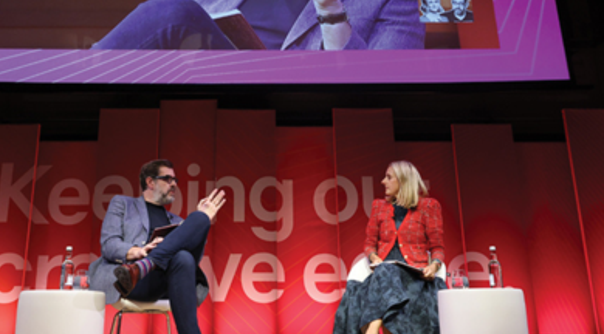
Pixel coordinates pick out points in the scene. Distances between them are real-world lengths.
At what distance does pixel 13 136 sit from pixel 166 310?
2357 mm

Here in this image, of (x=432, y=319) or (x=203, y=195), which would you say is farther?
(x=203, y=195)

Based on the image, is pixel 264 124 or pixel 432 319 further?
pixel 264 124

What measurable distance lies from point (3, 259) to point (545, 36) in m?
4.34

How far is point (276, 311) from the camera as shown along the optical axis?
14.3 ft

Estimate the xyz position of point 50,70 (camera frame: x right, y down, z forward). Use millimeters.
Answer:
(-1848, -711, 4126)

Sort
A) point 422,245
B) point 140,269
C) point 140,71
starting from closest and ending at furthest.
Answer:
point 140,269 < point 422,245 < point 140,71

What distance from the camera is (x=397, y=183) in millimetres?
3080

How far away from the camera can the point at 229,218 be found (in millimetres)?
4412

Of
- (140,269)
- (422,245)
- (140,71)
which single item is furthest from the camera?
(140,71)

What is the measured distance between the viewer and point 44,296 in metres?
2.24

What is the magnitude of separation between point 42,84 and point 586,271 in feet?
13.9

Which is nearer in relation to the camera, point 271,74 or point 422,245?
point 422,245

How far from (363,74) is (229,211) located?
1422 millimetres

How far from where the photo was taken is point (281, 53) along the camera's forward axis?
4.35 meters

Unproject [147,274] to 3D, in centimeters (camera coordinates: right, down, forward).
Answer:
(-69, 48, 258)

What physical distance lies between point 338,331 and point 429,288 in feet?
1.61

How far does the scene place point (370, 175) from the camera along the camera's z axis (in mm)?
4556

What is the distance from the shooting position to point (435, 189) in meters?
4.71

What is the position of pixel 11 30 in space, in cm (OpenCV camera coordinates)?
(-219, -103, 419)

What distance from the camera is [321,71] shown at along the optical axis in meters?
4.34

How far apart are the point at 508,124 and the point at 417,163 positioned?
76cm

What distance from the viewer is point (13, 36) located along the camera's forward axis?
418 centimetres
